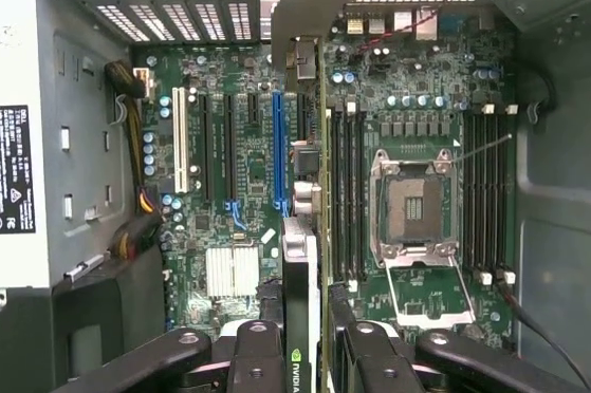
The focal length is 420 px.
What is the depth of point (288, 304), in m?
0.132
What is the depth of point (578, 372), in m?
0.285
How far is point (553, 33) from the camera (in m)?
0.303
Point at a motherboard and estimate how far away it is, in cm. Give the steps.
Position in the image: (420, 100)
Opposite edges: (146, 180), (513, 180)
Size in pixels = 513 - 146 = 367 px
True size: about 31.7 cm
Distance from the camera = focal length * true size / size in pixels = 420 * 31.7 / 367 = 36.3 cm
